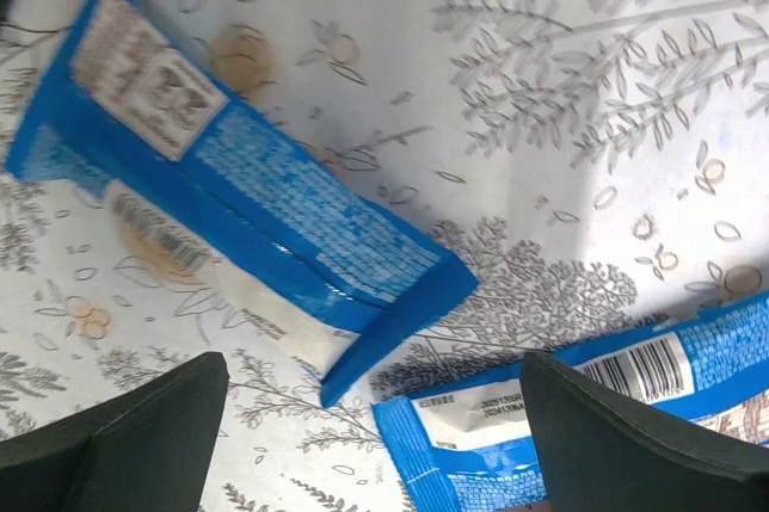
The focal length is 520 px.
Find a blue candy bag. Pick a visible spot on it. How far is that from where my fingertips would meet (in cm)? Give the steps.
Where the fingertips would meet: at (375, 356), depth ~ 14.9 cm
Blue candy bag: at (227, 203), depth ~ 13.6 cm
Ahead = object depth - fingertip depth = 13.6 - 14.9 = -1.3 cm
Right of the fingertips ~ -3.9 cm
Down from the fingertips ~ -4.2 cm
Total distance = sqrt(ahead**2 + right**2 + down**2) = sqrt((-1.3)**2 + (-3.9)**2 + (-4.2)**2) = 5.9 cm
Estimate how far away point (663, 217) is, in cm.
15.2
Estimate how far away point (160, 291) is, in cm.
17.6
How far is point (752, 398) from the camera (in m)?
0.17
